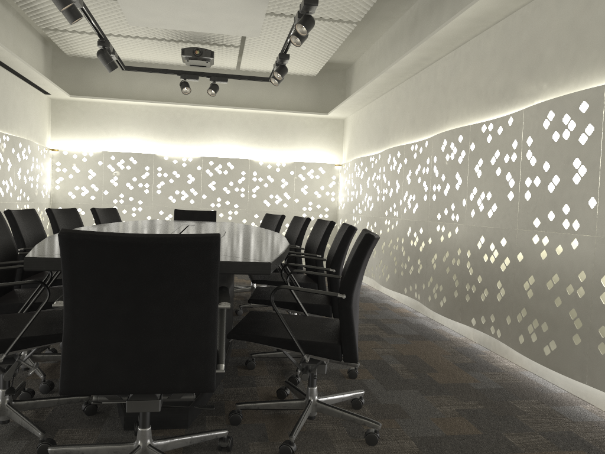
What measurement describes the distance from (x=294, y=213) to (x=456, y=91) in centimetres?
341

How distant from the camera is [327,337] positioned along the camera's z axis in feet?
6.08

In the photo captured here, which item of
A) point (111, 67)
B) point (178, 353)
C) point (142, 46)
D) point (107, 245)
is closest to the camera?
point (107, 245)

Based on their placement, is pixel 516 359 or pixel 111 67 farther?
pixel 111 67

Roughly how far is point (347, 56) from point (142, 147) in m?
2.80

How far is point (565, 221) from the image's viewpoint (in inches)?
101

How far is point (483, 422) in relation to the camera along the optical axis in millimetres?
2101

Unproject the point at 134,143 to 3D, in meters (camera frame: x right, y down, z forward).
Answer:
(-2.12, -1.05, 6.62)

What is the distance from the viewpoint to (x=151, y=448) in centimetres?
157

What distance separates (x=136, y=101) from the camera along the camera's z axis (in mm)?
6373

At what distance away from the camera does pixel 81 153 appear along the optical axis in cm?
640

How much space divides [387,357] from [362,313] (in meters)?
1.24

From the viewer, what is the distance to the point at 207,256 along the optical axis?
1415mm

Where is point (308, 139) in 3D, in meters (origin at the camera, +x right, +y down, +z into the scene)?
(0.07, -1.17, 6.99)

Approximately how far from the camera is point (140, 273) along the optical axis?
4.53 feet

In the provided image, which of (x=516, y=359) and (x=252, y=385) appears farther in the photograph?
(x=516, y=359)

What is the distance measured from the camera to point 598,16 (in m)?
2.39

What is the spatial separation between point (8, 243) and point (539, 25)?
2952 millimetres

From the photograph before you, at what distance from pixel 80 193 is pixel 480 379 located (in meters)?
5.33

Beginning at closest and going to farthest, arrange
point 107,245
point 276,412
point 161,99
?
1. point 107,245
2. point 276,412
3. point 161,99

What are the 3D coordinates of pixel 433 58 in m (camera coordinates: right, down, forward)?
(1.02, -1.31, 4.06)

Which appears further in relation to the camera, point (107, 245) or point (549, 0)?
point (549, 0)

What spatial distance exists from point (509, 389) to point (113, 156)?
5.54m
